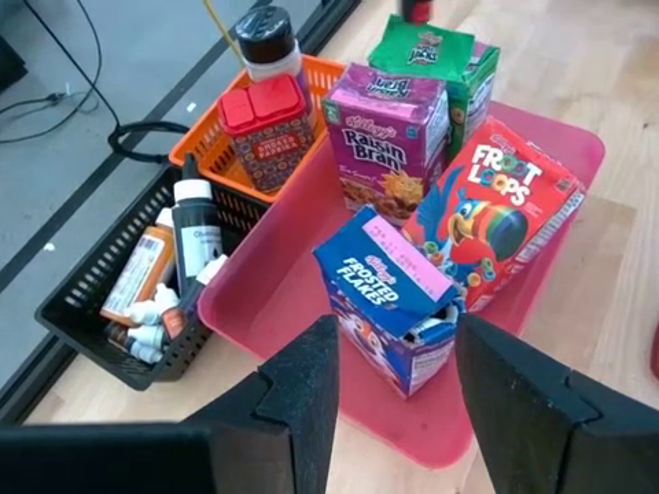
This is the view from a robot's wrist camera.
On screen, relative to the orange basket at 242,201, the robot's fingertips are lower.
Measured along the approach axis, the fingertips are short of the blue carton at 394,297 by 9.8 centimeters.
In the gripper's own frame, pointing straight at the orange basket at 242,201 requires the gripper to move down.
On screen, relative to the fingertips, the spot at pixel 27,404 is lower.
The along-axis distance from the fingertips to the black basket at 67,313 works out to 19.3 centimeters.
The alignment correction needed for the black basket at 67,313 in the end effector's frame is 22.2 centimeters left and 9.9 centimeters down.
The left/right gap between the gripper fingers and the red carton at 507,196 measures 8.4 centimeters right.
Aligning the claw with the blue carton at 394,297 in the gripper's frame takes 0.9 centimeters right and 3.9 centimeters down.
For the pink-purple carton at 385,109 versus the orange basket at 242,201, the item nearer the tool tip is the pink-purple carton.
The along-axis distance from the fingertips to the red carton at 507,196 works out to 17.4 centimeters.
